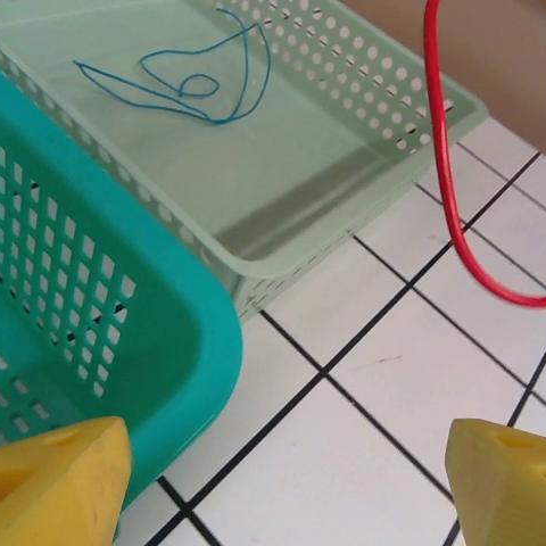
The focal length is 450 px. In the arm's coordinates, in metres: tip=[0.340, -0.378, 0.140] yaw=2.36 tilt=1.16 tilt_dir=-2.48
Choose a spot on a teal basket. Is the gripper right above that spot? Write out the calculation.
Teal basket: pixel (68, 313)
Going straight down, the gripper lands at: (201, 538)
Offset right in the picture ≈ -0.070 m
Offset up in the picture ≈ 0.070 m
Picture right, in the arm's axes = (cos(yaw), sin(yaw)) = (cos(2.36), sin(2.36)) = (-0.710, 0.704)
Picture up, in the arm's axes = (-sin(yaw), cos(yaw)) = (-0.704, -0.710)
Move = offset right * picture right + offset up * picture up = -0.070 * (-0.710, 0.704) + 0.070 * (-0.704, -0.710) = (0.000, -0.099) m
Target = tip + move = (0.340, -0.378) + (0.000, -0.099) = (0.340, -0.477) m
Length of the move = sqrt(0.000^2 + (-0.099)^2) = 0.099 m
Lined up (within 0.02 m)? 0.099 >= 0.02, so no
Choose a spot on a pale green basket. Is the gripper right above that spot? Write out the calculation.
Pale green basket: pixel (263, 192)
Going straight down, the gripper lands at: (201, 538)
Offset right in the picture ≈ 0.017 m
Offset up in the picture ≈ 0.214 m
Picture right, in the arm's axes = (cos(yaw), sin(yaw)) = (cos(2.36), sin(2.36)) = (-0.710, 0.704)
Picture up, in the arm's axes = (-sin(yaw), cos(yaw)) = (-0.704, -0.710)
Move = offset right * picture right + offset up * picture up = 0.017 * (-0.710, 0.704) + 0.214 * (-0.704, -0.710) = (-0.163, -0.140) m
Target = tip + move = (0.340, -0.378) + (-0.163, -0.140) = (0.177, -0.518) m
Length of the move = sqrt((-0.163)^2 + (-0.140)^2) = 0.215 m
Lined up (within 0.02 m)? 0.215 >= 0.02, so no
